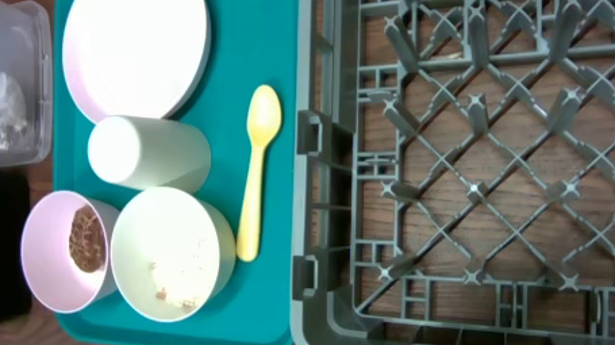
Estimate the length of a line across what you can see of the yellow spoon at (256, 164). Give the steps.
True size ≈ 15.9 cm
Edges: (241, 258), (270, 86)
Size in pixels = √((270 - 241)² + (258 - 86)²) = 174 px
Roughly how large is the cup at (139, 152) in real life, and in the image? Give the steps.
True size ≈ 10.3 cm
Edges: (88, 149), (210, 158)
Size in pixels = √((210 - 88)² + (158 - 149)²) = 122 px
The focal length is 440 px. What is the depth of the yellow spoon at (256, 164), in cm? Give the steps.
Distance from the camera = focal length · true size / size in pixels = 440 · 15.9 / 174 = 40.2 cm
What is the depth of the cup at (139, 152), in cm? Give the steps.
Distance from the camera = focal length · true size / size in pixels = 440 · 10.3 / 122 = 37.1 cm
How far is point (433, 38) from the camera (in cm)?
34.5
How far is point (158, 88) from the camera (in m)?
0.448
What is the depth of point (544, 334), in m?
0.313
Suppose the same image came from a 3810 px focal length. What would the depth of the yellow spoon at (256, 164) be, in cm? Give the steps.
Distance from the camera = focal length · true size / size in pixels = 3810 · 15.9 / 174 = 348.2 cm
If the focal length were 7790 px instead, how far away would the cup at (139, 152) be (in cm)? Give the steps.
Distance from the camera = focal length · true size / size in pixels = 7790 · 10.3 / 122 = 657.7 cm
